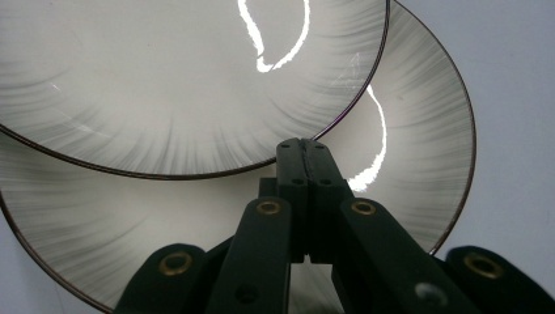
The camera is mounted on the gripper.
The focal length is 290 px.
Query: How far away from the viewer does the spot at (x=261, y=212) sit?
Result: About 6.9 centimeters.
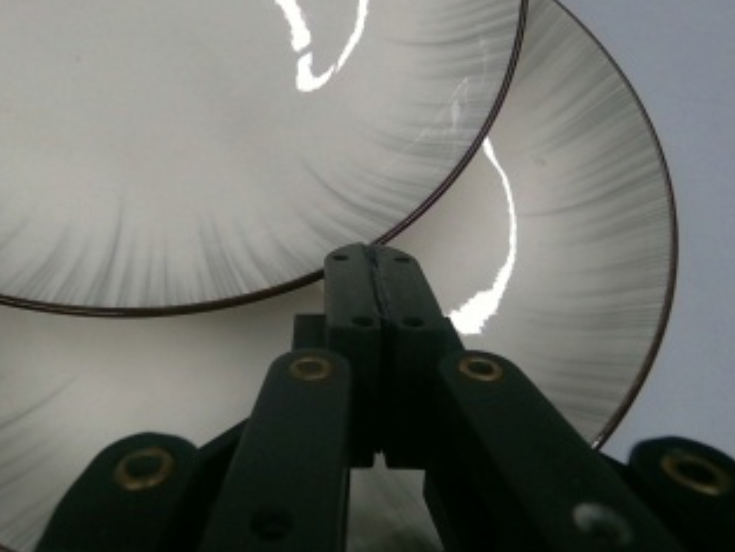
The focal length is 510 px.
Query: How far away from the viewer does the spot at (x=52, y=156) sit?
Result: About 13.0 centimeters.
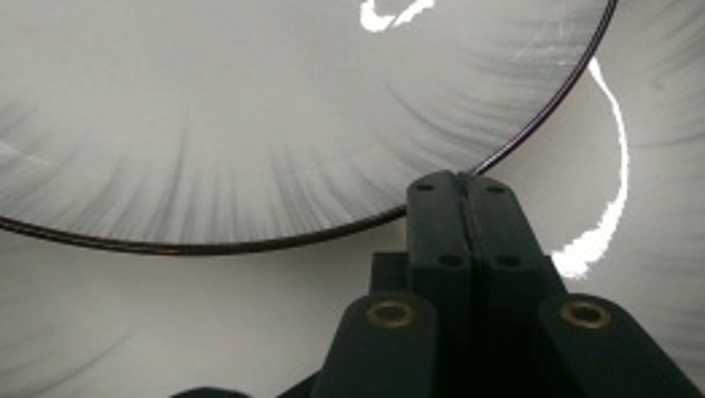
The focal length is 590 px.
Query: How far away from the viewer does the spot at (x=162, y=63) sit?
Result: About 15.4 centimeters.
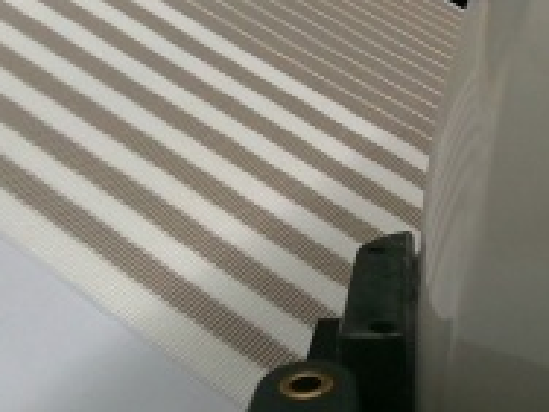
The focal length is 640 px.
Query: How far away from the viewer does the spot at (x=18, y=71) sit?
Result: About 30.1 centimeters.
